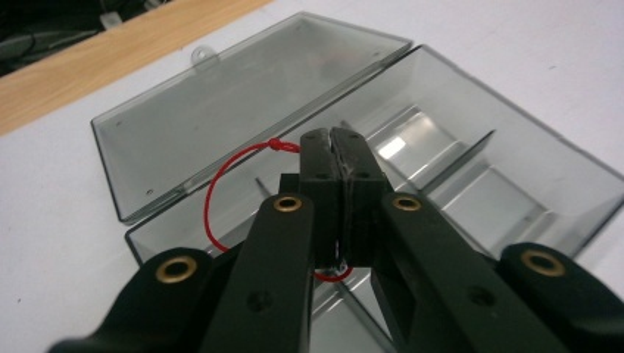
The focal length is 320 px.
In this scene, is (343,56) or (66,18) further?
(66,18)

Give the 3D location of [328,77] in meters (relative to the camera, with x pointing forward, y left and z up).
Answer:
(0.234, -0.012, 0.073)

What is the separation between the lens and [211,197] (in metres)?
0.16

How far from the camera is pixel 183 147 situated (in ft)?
0.68

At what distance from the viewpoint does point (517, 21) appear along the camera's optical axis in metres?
0.26

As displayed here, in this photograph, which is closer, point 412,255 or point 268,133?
point 412,255

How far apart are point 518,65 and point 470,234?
145 mm

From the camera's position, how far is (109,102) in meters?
0.23

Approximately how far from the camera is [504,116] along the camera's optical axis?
168 mm

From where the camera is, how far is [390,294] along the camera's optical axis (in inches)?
3.08

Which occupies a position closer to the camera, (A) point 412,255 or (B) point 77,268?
(A) point 412,255

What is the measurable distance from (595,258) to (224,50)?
0.895 feet

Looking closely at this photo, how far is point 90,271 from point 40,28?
166.7 centimetres

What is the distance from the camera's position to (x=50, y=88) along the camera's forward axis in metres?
0.27

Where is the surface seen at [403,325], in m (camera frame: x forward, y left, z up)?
(0.071, -0.021, -0.033)

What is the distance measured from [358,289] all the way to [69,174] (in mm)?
193

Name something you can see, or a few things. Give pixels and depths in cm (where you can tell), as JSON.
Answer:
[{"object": "red string", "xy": [206, 203]}, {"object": "open box", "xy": [473, 177], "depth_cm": 18.6}]

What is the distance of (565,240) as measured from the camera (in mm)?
169
